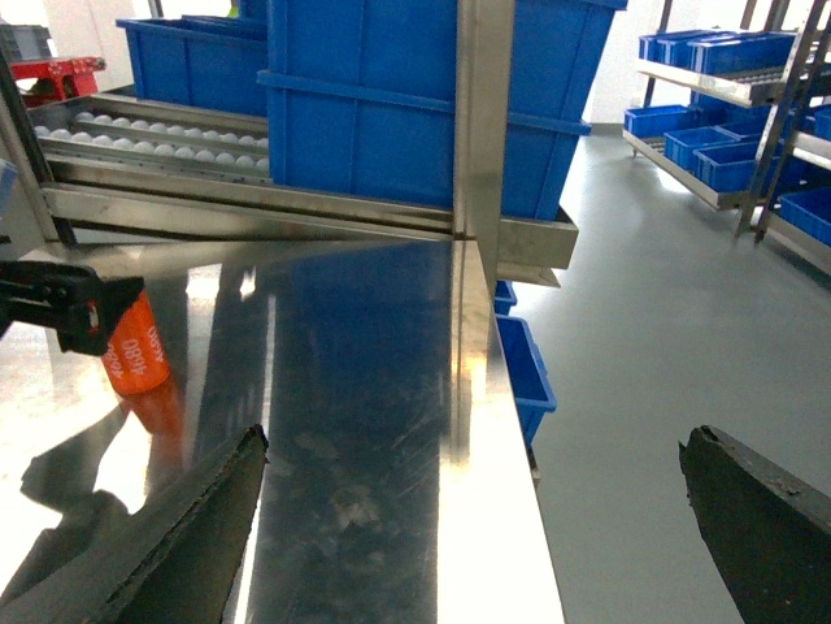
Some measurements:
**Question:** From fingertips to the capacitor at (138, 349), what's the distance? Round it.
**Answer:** Distance is 40cm.

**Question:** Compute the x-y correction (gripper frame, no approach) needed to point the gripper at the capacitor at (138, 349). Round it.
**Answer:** Shift 25cm left and 16cm down.

